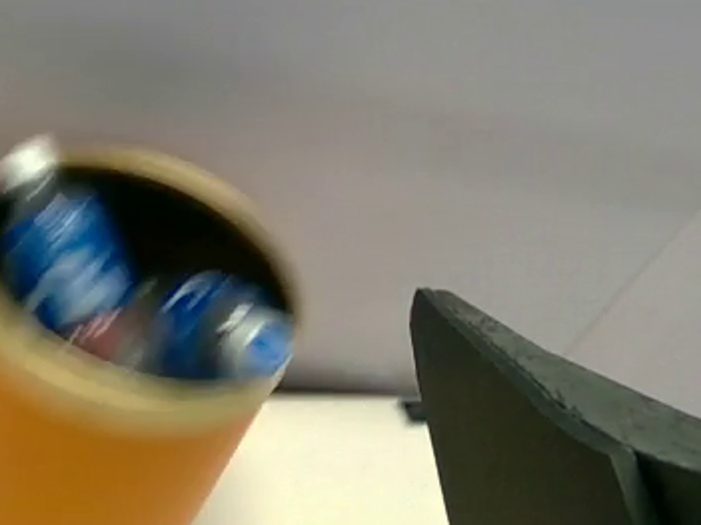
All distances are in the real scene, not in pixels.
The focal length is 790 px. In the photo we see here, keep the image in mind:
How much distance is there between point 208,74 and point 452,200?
280mm

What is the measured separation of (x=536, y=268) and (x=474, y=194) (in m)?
0.152

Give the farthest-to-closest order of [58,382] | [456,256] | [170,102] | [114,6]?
[456,256], [170,102], [114,6], [58,382]

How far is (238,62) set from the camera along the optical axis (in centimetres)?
55.2

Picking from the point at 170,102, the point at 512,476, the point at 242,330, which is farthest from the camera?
the point at 170,102

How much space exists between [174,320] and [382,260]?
32.4 centimetres

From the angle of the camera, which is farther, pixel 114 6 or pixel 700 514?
pixel 114 6

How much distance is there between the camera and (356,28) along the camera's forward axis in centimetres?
57.2

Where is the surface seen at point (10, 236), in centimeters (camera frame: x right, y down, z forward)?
(-20.1, -1.5, 44.3)

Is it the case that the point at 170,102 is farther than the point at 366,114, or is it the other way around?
the point at 366,114

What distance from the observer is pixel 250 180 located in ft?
2.076

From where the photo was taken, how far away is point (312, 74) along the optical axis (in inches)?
23.02

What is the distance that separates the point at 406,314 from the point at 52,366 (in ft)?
1.608

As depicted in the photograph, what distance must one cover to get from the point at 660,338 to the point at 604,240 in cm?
11.4

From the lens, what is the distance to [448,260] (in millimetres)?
795

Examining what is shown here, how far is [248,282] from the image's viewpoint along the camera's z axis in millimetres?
545

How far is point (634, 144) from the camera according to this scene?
77.1 cm

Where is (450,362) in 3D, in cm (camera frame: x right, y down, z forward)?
(1.6, 1.6, 13.2)

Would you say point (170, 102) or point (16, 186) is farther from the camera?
point (170, 102)

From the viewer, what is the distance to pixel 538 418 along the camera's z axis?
0.096 m

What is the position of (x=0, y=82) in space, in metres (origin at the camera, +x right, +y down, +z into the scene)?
(-0.230, -0.119, 0.486)

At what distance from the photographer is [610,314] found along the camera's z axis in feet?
2.992

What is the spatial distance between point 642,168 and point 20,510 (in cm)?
63.4
